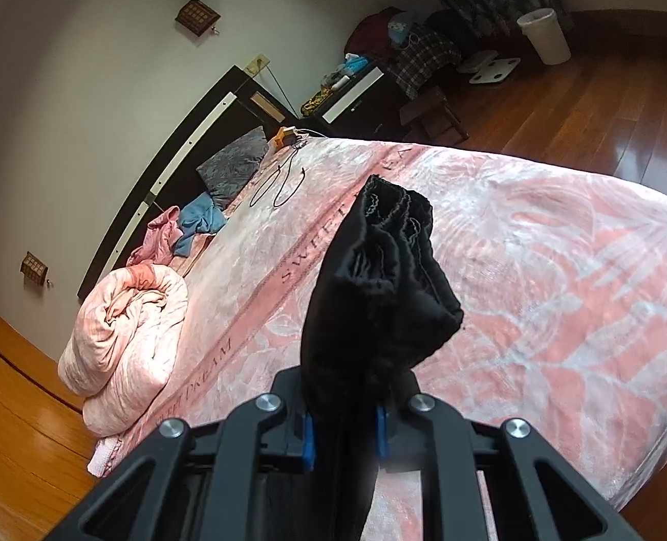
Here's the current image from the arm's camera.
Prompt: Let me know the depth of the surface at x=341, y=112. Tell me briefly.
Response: Maybe 1.60 meters.

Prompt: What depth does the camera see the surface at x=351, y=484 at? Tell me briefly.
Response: About 0.09 meters from the camera.

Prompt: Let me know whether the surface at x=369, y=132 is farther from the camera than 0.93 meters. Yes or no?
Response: yes

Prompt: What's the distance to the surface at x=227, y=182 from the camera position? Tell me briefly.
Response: Close to 1.62 meters.

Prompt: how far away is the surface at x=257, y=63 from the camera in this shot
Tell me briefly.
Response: About 1.66 meters from the camera.

